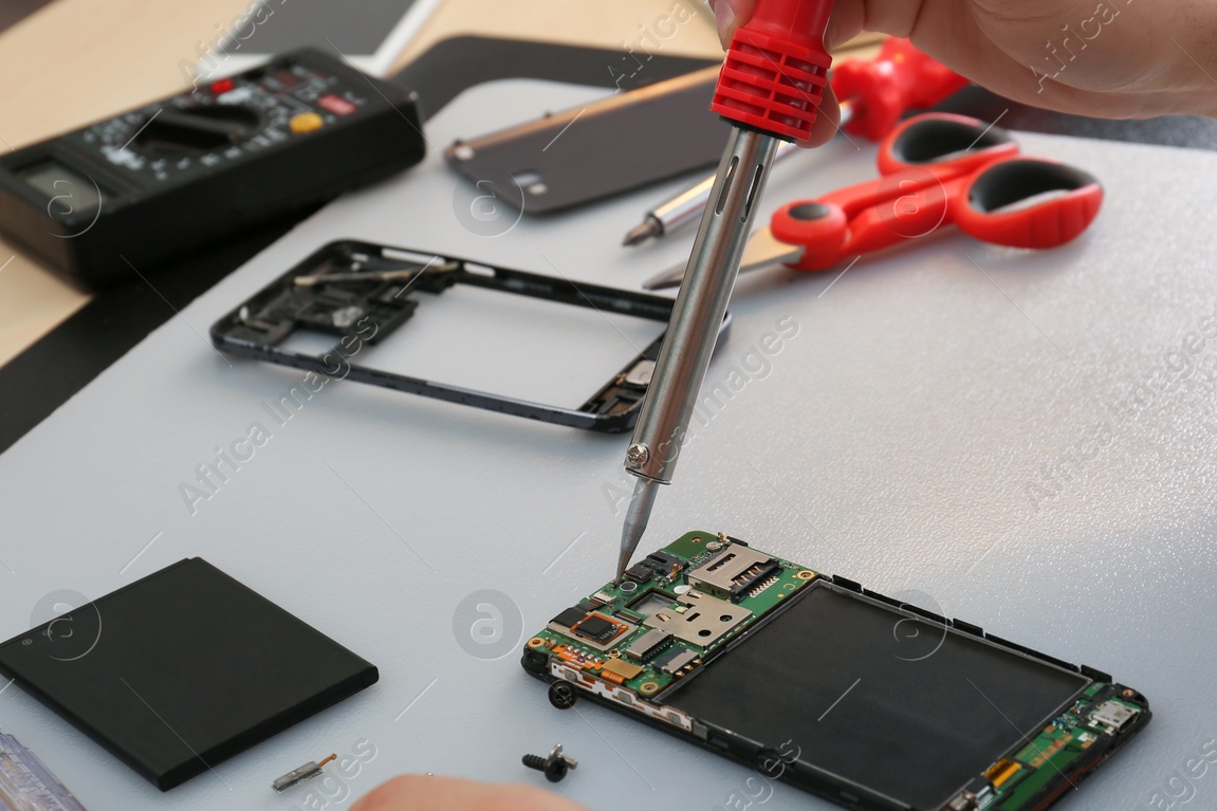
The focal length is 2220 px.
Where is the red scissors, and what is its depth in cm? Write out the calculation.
Location: (930, 200)
Opposite edges: (646, 284), (1093, 177)
Apparent size = sqrt((1093 - 646)^2 + (284 - 177)^2) = 460 px
Actual size ≈ 12.9 cm
Depth = focal length * actual size / apparent size = 2220 * 12.9 / 460 = 62.3 cm
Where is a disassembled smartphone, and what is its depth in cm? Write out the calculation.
Location: (837, 689)
Opposite edges: (558, 613), (1102, 760)
Apparent size = sqrt((1102 - 558)^2 + (760 - 613)^2) = 564 px
Actual size ≈ 11.4 cm
Depth = focal length * actual size / apparent size = 2220 * 11.4 / 564 = 44.9 cm
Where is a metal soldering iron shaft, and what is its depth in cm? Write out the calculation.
Location: (694, 324)
Opposite edges: (620, 571), (755, 131)
Apparent size = sqrt((755 - 620)^2 + (571 - 131)^2) = 460 px
Actual size ≈ 9.7 cm
Depth = focal length * actual size / apparent size = 2220 * 9.7 / 460 = 46.8 cm
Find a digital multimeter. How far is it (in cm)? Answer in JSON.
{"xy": [201, 165], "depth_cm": 63.9}
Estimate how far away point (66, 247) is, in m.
0.620
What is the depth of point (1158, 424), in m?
0.537
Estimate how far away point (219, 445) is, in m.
0.547
